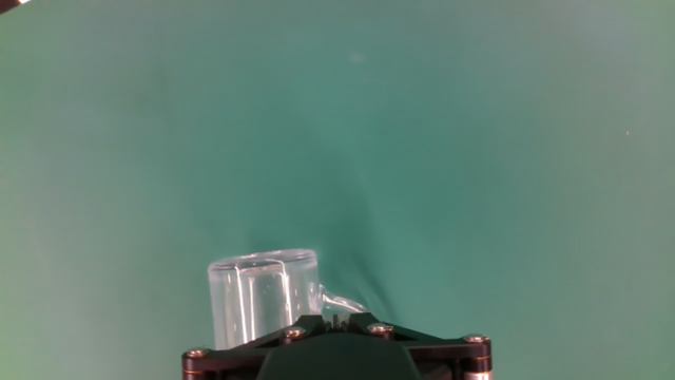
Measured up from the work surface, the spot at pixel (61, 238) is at 0.0 centimetres.
